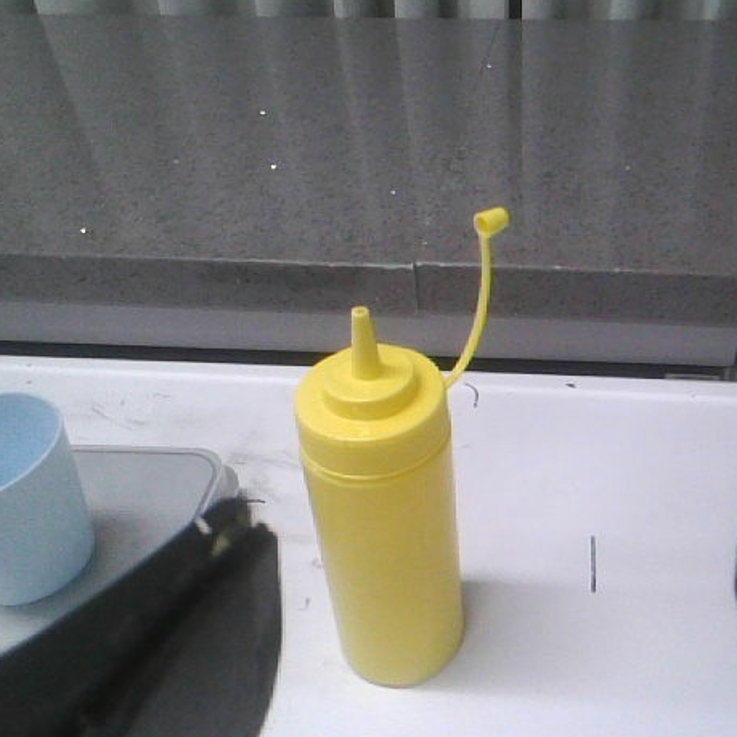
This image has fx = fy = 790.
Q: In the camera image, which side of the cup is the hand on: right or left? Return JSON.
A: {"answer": "right"}
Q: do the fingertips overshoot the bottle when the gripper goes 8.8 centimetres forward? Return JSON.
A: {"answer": false}
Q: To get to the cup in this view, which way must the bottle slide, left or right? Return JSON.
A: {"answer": "left"}
